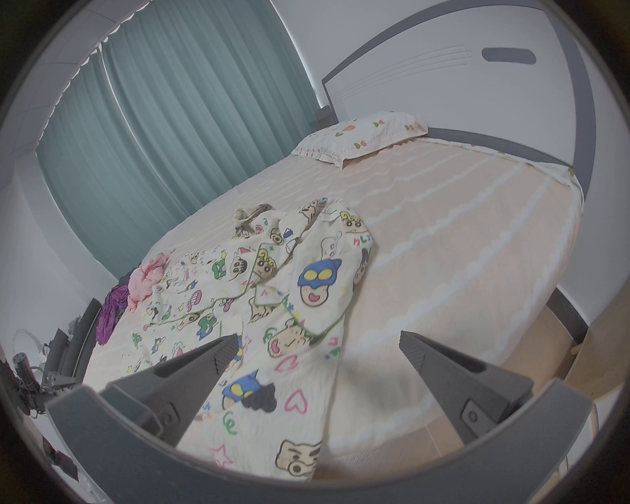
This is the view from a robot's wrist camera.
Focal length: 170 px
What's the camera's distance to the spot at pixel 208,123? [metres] 1.090 metres
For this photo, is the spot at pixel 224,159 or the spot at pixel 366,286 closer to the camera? The spot at pixel 366,286
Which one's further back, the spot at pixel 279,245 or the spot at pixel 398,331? The spot at pixel 279,245
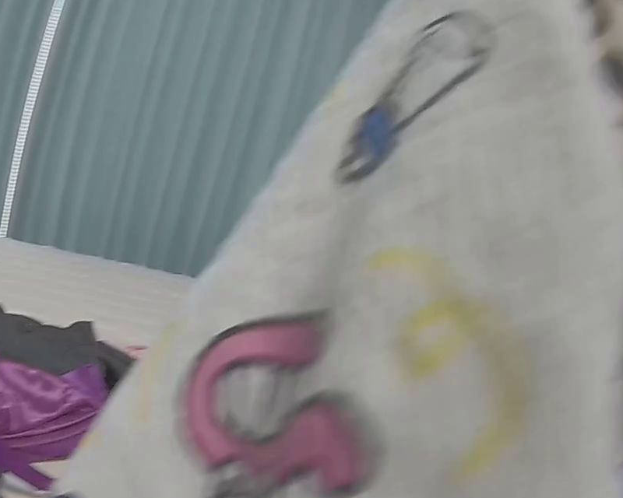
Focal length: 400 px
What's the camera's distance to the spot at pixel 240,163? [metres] 1.618 metres
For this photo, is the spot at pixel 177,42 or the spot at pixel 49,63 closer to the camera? The spot at pixel 49,63
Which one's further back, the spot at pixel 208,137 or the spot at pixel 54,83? The spot at pixel 208,137
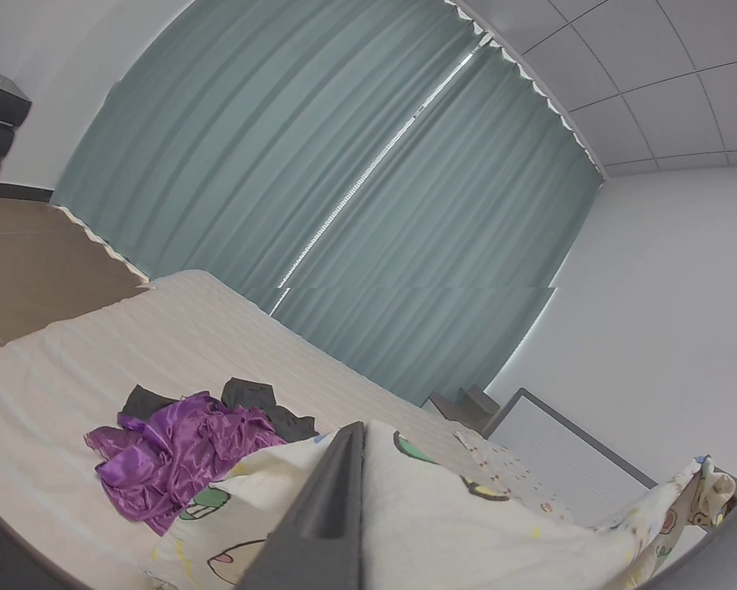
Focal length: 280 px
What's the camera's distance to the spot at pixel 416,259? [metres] 1.737 metres
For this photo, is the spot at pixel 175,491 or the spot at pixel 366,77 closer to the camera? The spot at pixel 175,491
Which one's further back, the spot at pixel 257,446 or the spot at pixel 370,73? The spot at pixel 370,73
